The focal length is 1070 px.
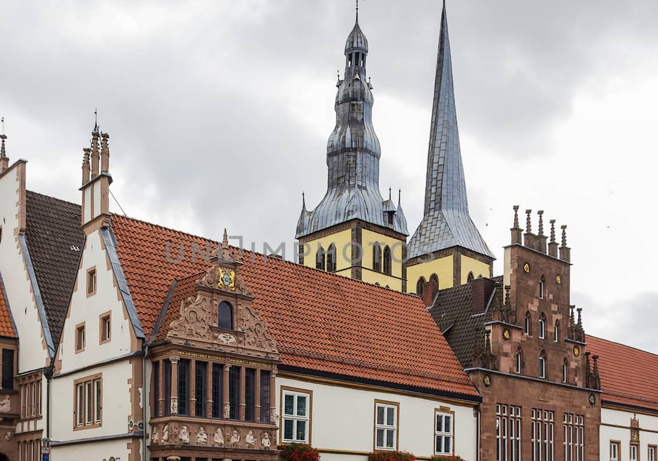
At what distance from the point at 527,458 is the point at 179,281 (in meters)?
20.7

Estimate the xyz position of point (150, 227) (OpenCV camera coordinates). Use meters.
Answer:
(-6.71, -0.11, 39.80)

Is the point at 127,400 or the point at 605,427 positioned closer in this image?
the point at 127,400

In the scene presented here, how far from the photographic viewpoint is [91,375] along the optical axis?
120 ft

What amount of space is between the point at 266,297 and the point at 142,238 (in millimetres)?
5592

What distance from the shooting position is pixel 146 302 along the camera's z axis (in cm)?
3580

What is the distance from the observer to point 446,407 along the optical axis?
148 feet

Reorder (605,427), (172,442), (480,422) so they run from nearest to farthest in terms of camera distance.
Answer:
(172,442) < (480,422) < (605,427)

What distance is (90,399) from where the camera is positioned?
120 ft

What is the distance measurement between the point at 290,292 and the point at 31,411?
1112 centimetres

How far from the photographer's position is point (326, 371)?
39550 mm

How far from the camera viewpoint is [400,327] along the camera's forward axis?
4742 centimetres

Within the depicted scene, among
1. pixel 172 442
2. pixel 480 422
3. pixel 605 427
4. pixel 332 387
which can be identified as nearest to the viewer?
pixel 172 442

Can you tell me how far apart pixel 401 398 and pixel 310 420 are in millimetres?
5688

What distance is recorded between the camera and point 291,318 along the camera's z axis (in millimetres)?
41170

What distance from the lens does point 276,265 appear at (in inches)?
1731

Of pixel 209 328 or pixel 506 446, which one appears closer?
pixel 209 328

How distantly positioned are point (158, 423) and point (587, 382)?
28847 millimetres

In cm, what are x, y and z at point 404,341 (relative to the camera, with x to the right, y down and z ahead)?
(329, 482, 4638)

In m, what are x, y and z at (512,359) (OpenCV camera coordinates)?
(8.49, 5.98, 49.64)

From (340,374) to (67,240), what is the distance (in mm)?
13686

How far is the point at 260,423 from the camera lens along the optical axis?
35.1m
